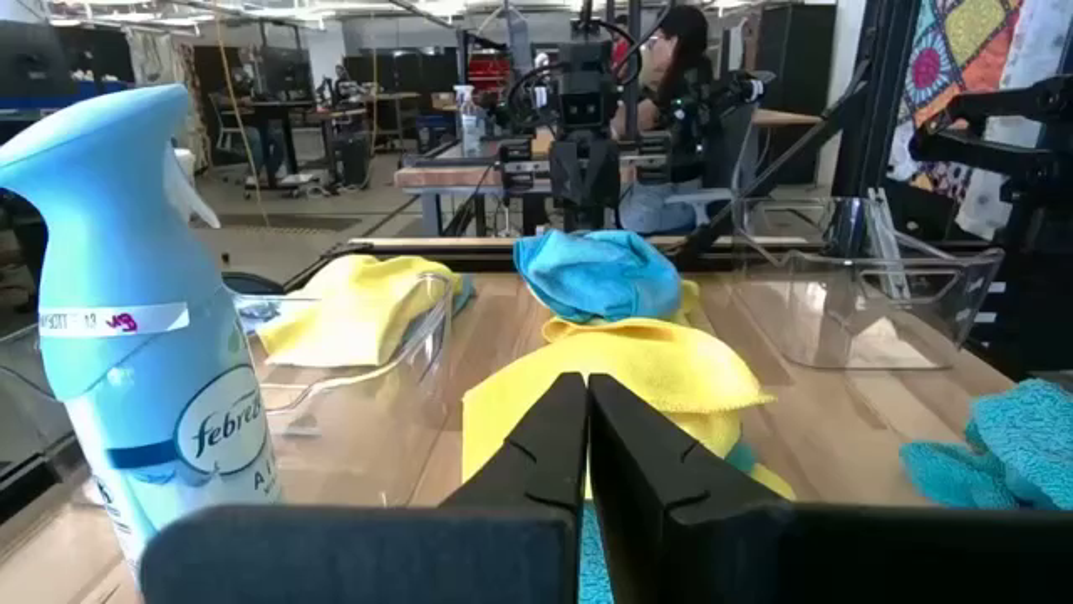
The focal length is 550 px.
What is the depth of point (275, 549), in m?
0.035
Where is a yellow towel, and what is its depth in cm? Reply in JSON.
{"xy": [341, 333], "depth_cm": 51.2}
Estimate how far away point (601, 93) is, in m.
0.559
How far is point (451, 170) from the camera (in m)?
1.816
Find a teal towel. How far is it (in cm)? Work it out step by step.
Pixel: (597, 274)
Opposite edges: (524, 278), (678, 274)
Span in pixels = sqrt((678 - 524)^2 + (278 - 274)^2) = 154 px
True span ≈ 15.9 cm
Distance = focal length * true span / span in pixels = 550 * 15.9 / 154 = 56.8 cm
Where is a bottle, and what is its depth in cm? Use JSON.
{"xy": [143, 341], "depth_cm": 16.8}
